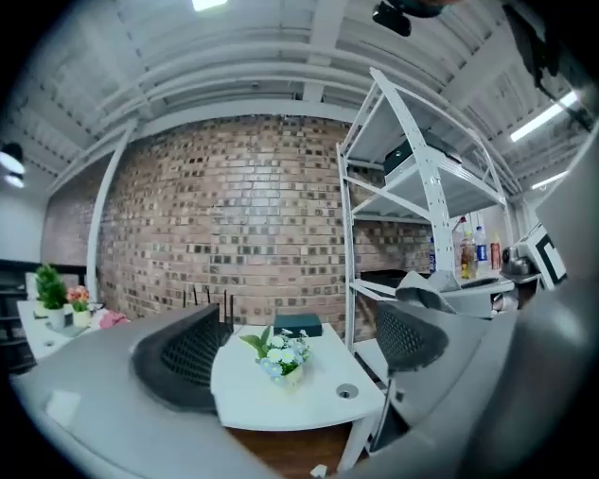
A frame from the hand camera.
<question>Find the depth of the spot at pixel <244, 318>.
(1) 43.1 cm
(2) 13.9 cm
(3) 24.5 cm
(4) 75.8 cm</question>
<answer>(4)</answer>
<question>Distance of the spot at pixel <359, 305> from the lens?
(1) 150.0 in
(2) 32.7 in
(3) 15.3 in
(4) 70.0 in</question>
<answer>(2)</answer>
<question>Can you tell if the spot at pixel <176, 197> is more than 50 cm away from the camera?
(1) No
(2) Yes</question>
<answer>(2)</answer>
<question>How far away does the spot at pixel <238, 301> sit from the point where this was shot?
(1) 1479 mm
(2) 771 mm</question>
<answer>(2)</answer>
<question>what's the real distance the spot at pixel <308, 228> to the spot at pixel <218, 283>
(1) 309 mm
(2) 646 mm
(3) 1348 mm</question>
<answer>(2)</answer>
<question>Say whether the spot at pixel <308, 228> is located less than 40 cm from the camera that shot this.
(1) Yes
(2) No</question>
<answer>(2)</answer>
